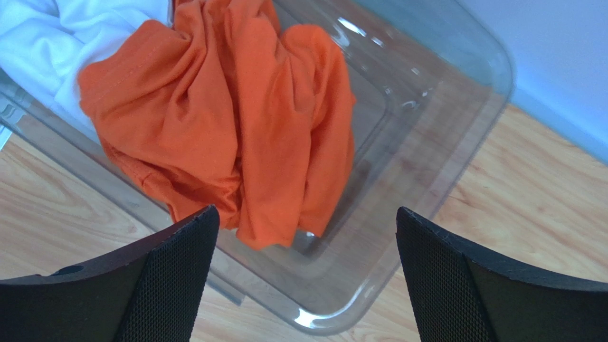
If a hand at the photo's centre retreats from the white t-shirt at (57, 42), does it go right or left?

right

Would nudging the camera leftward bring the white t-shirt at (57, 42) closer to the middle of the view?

yes

